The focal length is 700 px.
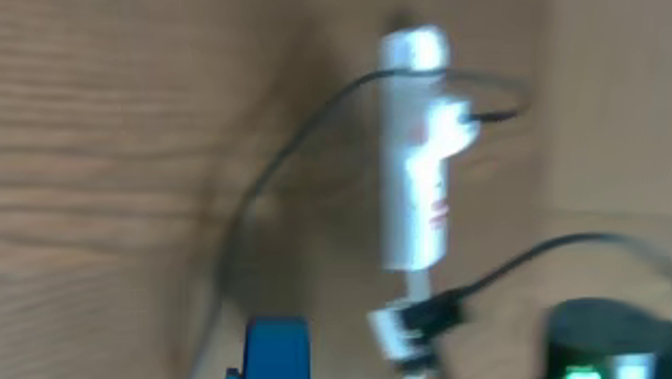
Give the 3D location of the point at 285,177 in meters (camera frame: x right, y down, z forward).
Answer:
(-0.038, -0.008, 0.503)

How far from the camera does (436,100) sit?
1.931 feet

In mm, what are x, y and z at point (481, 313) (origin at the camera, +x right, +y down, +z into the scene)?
(166, 145, 824)

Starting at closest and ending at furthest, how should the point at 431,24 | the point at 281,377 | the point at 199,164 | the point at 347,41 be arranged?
the point at 281,377 < the point at 199,164 < the point at 347,41 < the point at 431,24

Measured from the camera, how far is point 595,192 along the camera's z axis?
935mm

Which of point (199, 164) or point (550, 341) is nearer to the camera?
point (550, 341)

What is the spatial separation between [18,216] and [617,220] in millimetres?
784

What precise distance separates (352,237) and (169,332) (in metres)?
0.211

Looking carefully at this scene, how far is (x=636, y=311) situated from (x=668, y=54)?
615mm

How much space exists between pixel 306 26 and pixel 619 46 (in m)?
0.535

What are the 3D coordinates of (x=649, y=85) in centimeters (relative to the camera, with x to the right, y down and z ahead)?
(37.0, -12.2, 89.1)

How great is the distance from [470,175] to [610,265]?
0.911ft

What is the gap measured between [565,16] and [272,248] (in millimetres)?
616

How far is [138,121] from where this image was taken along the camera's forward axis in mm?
387

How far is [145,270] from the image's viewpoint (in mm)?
393

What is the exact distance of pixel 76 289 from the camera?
13.87 inches

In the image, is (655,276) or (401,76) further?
(655,276)

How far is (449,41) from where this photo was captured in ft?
2.374

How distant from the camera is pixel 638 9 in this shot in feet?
2.934

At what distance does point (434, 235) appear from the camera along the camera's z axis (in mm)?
647

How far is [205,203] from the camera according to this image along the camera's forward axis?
43.4 cm

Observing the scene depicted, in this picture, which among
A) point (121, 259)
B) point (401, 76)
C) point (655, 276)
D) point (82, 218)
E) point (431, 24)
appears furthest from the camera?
point (655, 276)
